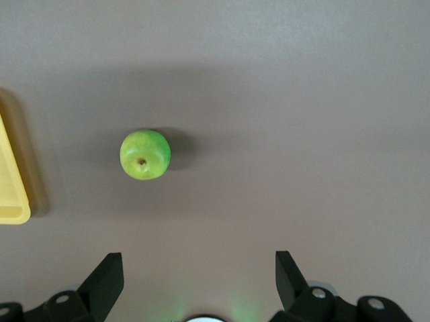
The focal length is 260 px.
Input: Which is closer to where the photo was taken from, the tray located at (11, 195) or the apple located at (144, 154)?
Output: The apple
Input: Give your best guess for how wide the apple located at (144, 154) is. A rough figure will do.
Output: 3 inches
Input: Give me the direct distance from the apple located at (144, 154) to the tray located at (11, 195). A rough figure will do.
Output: 13 inches
